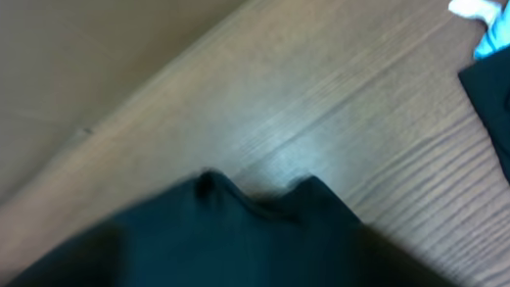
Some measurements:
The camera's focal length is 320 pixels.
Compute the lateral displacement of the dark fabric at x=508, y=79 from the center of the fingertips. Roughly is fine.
10 in right
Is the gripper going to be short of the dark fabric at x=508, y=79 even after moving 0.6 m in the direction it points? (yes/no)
no
